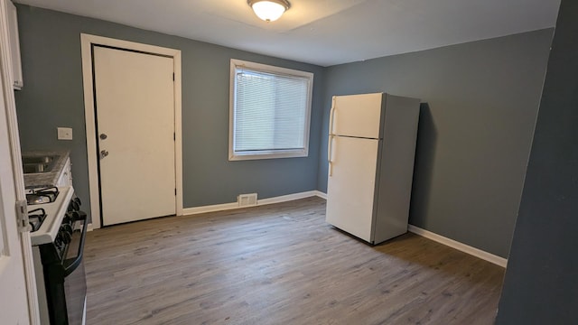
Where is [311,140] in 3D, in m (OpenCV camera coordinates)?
(0.38, -0.38, 4.88)

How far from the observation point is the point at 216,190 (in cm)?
398

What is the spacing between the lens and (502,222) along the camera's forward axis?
2.82 m

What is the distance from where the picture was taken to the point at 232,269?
2525mm

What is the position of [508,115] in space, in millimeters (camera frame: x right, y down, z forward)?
(2108, -455, 2732)

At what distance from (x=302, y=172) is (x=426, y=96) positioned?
7.39 ft

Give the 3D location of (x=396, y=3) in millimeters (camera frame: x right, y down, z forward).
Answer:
(802, -1184, 2117)

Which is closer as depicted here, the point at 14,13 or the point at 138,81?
the point at 14,13

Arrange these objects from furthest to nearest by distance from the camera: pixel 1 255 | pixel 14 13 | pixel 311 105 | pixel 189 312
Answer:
1. pixel 311 105
2. pixel 14 13
3. pixel 189 312
4. pixel 1 255

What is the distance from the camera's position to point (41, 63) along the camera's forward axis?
272cm

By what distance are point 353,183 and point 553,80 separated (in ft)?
9.00

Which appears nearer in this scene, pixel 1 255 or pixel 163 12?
pixel 1 255

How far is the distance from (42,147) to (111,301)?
179cm

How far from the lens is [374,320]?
198 centimetres

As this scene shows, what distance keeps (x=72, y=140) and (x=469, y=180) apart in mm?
4187

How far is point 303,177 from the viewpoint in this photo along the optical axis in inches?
193

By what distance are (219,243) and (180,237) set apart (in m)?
0.46

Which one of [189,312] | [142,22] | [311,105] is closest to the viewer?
[189,312]

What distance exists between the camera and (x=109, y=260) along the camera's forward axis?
2568mm

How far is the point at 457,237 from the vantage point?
10.4 feet

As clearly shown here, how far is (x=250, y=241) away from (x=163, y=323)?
133 centimetres

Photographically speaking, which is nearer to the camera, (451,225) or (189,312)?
(189,312)

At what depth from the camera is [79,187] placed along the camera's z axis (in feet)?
10.0
